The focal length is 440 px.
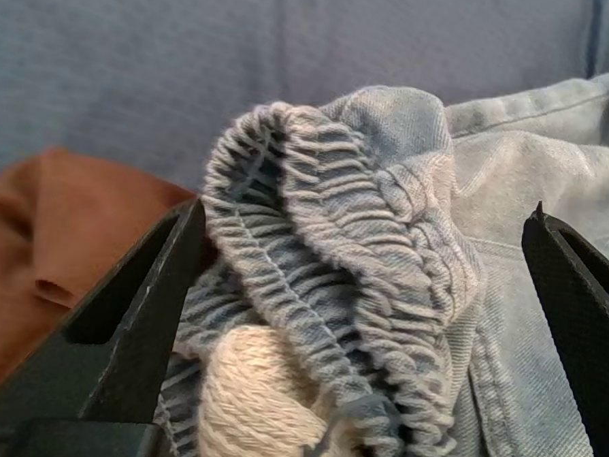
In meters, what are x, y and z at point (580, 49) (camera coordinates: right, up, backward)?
(0.179, 0.116, -0.277)

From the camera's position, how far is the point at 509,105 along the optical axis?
0.732ft

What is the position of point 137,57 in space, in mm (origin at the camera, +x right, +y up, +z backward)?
(-65, 67, -177)

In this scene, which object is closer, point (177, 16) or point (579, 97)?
point (177, 16)

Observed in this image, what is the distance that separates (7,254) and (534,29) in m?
0.296

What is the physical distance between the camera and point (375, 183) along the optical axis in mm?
128

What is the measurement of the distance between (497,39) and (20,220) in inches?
10.04

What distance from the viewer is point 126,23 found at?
17.5cm

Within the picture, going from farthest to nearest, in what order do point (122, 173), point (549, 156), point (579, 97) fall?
point (579, 97) → point (549, 156) → point (122, 173)

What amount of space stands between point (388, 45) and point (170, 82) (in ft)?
0.364

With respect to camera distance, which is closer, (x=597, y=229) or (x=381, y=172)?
(x=381, y=172)

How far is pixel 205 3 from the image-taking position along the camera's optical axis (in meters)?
0.187

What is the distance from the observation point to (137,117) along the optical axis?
176mm

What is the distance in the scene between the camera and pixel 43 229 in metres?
0.137

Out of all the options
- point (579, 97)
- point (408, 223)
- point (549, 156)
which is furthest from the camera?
point (579, 97)

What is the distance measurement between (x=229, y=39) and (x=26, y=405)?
166mm

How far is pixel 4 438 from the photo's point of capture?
5.9 centimetres

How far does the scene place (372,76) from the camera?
218 millimetres

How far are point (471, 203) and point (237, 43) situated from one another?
0.392 feet

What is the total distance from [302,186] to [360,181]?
0.017 metres

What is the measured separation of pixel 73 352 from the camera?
0.070 metres

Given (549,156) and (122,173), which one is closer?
(122,173)

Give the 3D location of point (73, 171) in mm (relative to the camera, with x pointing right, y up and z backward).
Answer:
(-75, 18, -148)
